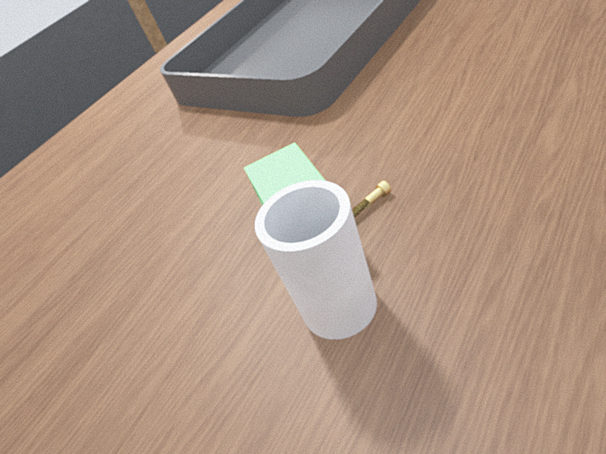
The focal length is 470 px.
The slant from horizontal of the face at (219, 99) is 90°.
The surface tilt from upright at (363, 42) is 0°.
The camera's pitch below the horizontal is 42°.
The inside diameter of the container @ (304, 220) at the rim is 36 millimetres.
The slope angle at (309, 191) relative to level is 89°.
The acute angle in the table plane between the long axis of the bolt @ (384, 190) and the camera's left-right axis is 38°.
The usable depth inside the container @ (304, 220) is 68 millimetres.
